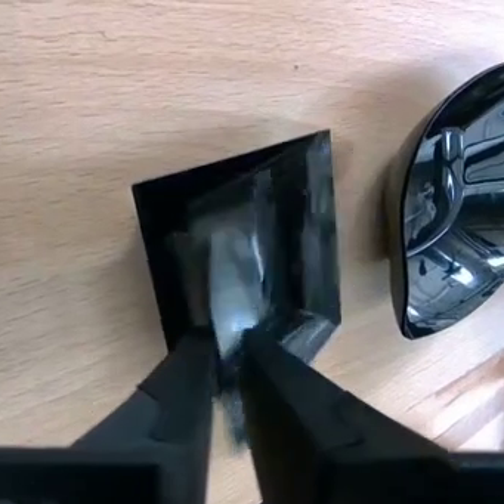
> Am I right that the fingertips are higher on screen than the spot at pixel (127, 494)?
Yes.
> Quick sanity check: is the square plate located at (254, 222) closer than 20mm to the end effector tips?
No.
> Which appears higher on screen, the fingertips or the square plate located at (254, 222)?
The square plate located at (254, 222).
